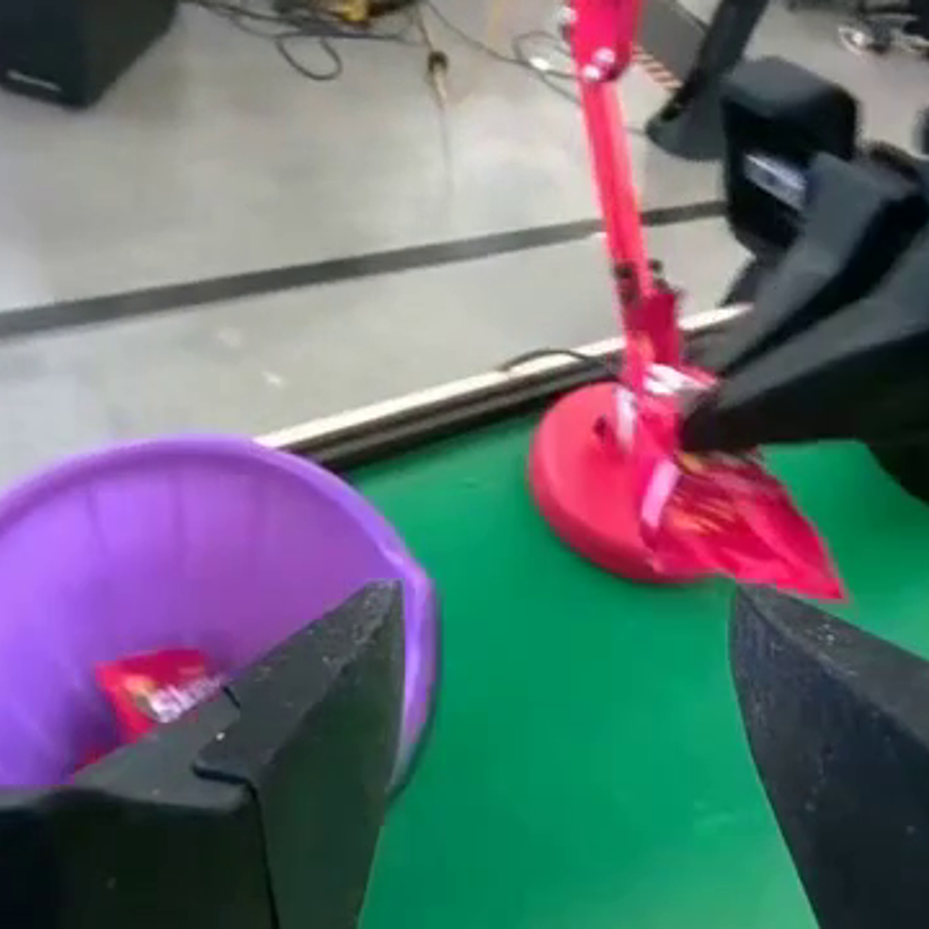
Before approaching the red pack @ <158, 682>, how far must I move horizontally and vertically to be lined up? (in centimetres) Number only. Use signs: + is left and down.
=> [14.8, 14.0]
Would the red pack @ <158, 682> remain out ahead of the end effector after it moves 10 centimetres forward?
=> Yes
